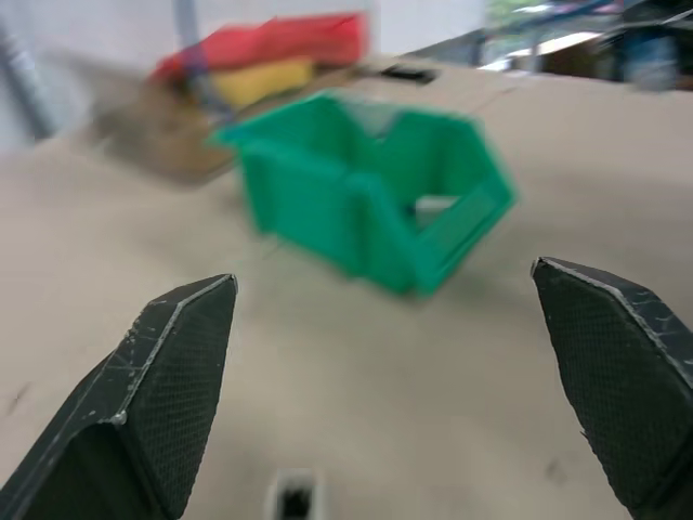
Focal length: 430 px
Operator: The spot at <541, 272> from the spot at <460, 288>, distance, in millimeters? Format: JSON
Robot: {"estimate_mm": 162}
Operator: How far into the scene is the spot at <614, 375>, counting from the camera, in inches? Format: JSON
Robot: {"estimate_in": 2.8}
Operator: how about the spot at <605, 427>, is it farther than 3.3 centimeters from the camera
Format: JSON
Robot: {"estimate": true}
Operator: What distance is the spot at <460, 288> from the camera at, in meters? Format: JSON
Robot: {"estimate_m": 0.257}
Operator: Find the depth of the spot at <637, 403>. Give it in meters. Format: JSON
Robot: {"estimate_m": 0.065}
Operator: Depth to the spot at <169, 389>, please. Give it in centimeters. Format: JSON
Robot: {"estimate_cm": 6.6}
